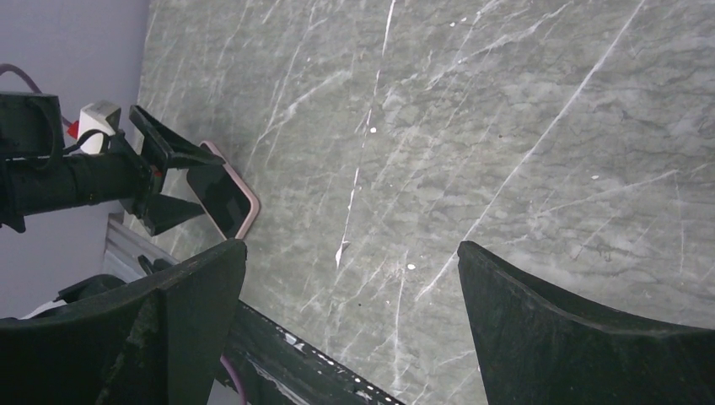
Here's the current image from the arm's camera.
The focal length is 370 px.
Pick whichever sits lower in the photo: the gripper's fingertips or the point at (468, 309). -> The point at (468, 309)
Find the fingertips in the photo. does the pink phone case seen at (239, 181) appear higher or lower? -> Higher
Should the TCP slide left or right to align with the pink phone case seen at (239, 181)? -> Left
